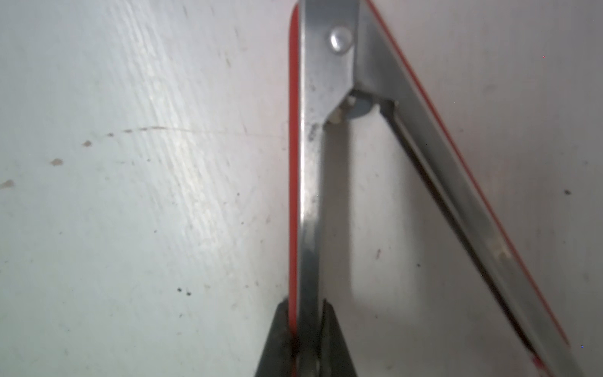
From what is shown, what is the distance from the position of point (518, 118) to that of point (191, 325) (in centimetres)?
13.5

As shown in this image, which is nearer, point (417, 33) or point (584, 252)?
point (417, 33)

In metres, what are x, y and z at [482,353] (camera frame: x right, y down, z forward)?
(0.075, 0.063, 0.110)

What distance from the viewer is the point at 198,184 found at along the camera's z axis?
0.087 meters

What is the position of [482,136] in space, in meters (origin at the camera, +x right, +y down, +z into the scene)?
(0.060, -0.016, 0.084)

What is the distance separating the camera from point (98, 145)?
8.2 cm

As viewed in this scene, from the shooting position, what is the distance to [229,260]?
0.095 metres

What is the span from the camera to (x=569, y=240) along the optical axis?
0.096 metres

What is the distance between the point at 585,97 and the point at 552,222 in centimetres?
4.1

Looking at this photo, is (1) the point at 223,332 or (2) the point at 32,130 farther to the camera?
(1) the point at 223,332

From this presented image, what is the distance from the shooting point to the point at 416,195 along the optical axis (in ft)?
0.294

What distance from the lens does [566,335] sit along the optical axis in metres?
0.108

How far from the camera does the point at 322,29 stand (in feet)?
0.208

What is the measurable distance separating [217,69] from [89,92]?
0.040m

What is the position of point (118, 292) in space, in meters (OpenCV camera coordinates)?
(-0.067, 0.035, 0.098)

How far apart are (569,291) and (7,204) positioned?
0.207 m

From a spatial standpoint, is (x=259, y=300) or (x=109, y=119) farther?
(x=259, y=300)

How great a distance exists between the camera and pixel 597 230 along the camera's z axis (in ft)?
0.311

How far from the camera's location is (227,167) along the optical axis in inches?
3.36

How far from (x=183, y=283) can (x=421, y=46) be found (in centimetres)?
11.0

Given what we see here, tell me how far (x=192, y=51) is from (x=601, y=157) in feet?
0.459
